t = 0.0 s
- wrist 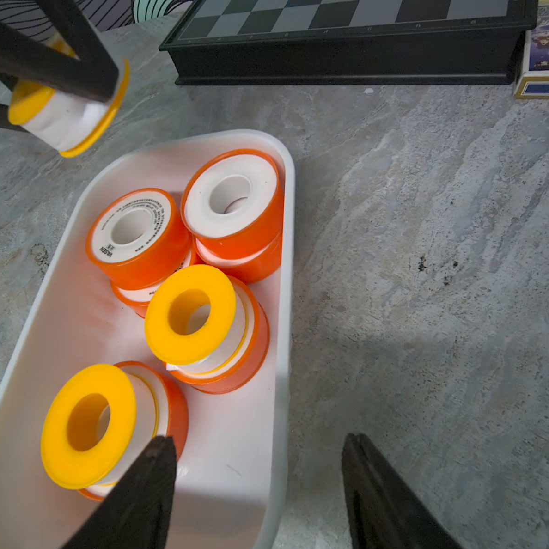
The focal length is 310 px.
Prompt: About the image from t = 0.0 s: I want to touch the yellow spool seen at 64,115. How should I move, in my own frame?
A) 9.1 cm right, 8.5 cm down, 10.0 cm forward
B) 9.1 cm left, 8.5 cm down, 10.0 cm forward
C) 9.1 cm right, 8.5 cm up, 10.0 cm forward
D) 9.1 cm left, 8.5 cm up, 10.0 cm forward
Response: D

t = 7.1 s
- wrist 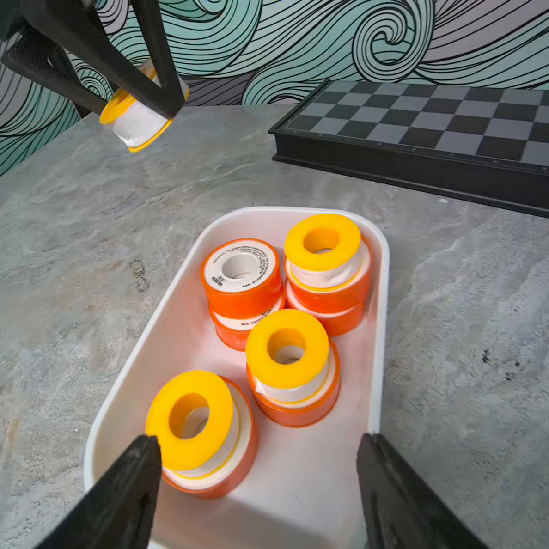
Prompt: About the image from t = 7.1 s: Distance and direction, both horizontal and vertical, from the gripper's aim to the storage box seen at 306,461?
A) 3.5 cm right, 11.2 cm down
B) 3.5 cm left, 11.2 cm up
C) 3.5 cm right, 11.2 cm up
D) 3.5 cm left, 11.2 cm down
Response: A

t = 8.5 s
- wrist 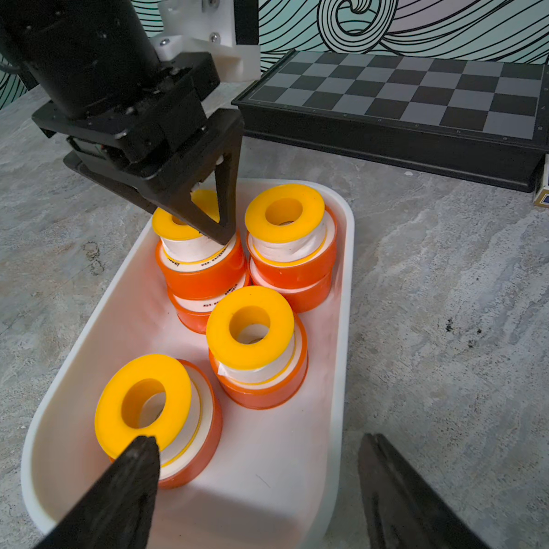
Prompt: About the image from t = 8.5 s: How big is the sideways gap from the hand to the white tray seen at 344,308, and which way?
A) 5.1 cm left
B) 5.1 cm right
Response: B

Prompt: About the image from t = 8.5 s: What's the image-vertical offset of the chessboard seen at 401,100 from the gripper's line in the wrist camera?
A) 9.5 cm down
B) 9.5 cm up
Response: B

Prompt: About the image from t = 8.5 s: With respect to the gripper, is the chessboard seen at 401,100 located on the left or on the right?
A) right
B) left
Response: A

